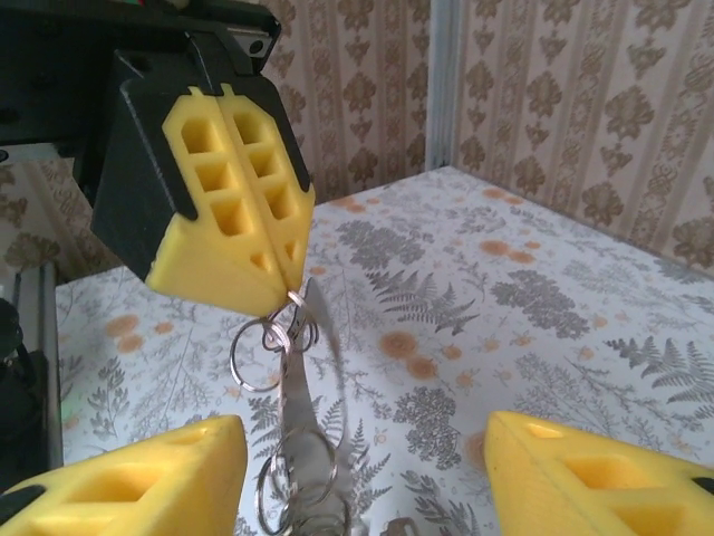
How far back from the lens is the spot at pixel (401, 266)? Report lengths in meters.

approximately 0.594m

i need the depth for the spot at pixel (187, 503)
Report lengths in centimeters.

approximately 6.4cm

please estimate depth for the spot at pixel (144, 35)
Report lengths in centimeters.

approximately 12.0cm

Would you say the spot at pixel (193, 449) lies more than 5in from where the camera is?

no

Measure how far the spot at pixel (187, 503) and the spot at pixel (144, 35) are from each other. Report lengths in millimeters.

approximately 119mm

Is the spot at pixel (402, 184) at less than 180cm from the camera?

yes

